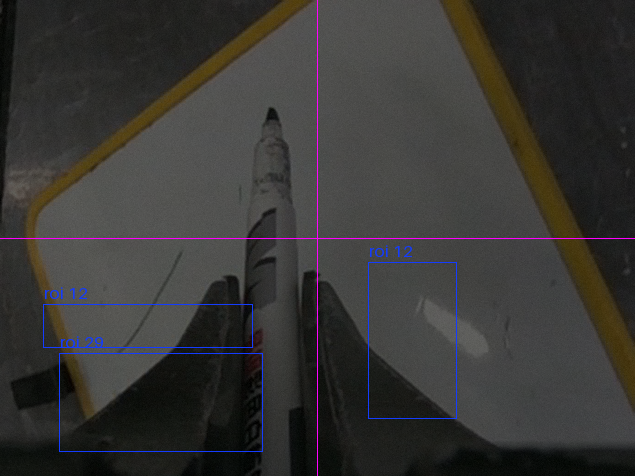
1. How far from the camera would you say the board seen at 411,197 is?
23 cm
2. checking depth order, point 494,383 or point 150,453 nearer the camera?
Point 150,453
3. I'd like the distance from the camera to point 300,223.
25 cm
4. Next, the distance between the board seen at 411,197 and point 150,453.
16 cm
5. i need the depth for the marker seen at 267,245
15 cm
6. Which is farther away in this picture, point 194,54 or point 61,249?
Point 194,54
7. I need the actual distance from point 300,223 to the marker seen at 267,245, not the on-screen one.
10 cm
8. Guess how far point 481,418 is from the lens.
23 cm
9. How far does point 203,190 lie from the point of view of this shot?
27 cm
